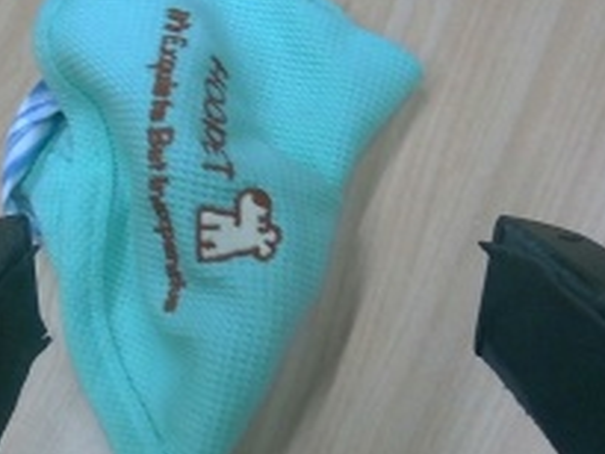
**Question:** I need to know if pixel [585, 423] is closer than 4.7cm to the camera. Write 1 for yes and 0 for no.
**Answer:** 0

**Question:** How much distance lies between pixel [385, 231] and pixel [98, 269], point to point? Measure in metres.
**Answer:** It comes to 0.095m.

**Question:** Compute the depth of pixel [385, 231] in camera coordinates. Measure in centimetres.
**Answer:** Close to 21.5cm.

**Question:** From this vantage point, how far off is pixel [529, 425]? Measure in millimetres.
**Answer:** About 189mm.

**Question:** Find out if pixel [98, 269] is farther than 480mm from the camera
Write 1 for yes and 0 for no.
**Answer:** 0

